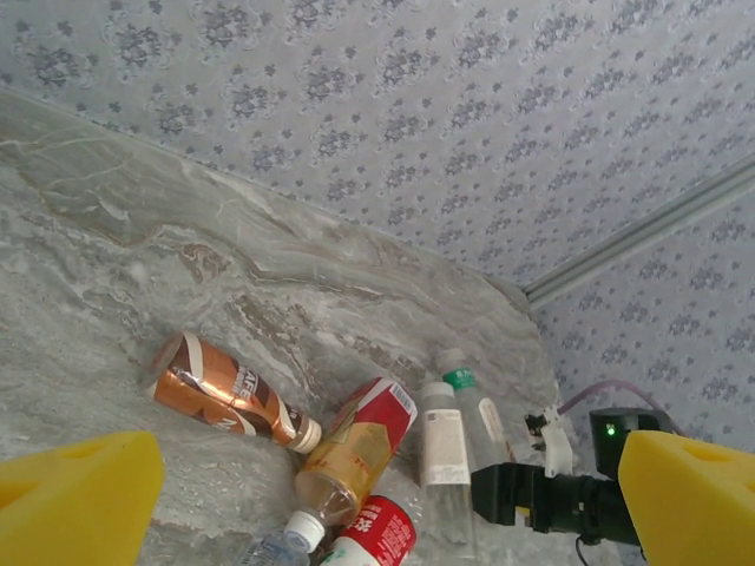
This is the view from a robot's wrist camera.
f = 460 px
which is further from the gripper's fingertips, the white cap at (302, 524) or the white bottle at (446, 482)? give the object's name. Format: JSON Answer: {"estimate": "white bottle"}
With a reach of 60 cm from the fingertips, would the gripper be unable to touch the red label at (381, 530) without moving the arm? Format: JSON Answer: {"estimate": false}
